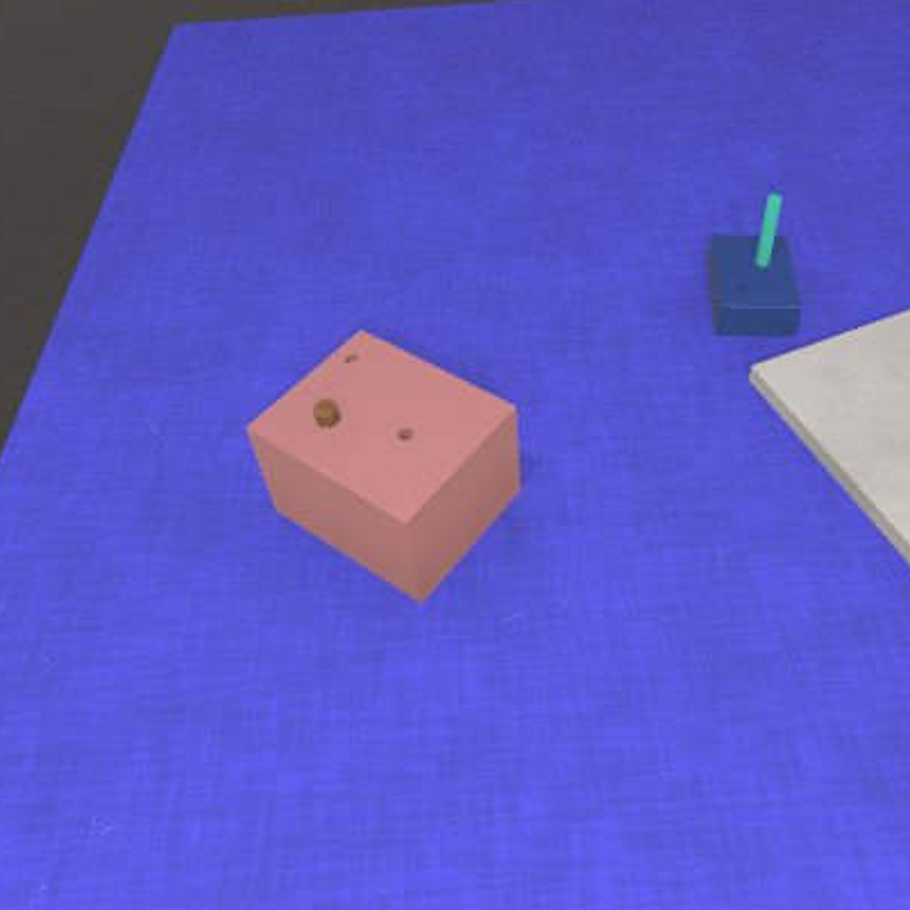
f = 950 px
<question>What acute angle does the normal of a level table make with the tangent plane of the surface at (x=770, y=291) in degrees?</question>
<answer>about 90 deg</answer>
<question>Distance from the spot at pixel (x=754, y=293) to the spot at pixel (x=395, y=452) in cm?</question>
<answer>about 24 cm</answer>
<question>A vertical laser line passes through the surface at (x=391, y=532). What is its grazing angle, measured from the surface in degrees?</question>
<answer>about 0 deg</answer>
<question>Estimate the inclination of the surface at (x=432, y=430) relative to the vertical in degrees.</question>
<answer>about 90 deg</answer>
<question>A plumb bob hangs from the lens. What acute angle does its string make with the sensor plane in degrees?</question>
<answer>about 50 deg</answer>
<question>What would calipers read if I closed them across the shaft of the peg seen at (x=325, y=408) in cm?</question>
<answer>about 1 cm</answer>
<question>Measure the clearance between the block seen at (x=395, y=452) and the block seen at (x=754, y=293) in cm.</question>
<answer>about 16 cm</answer>
